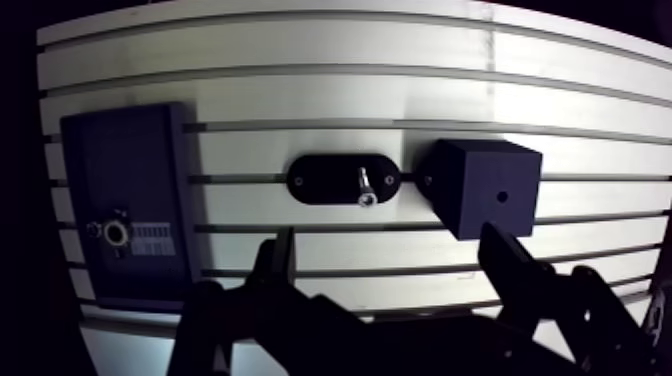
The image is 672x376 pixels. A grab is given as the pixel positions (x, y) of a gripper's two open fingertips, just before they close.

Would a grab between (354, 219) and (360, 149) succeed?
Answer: Yes

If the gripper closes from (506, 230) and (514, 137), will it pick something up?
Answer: Yes

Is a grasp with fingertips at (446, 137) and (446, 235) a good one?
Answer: Yes

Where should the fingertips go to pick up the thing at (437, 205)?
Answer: [[481, 219], [495, 131]]

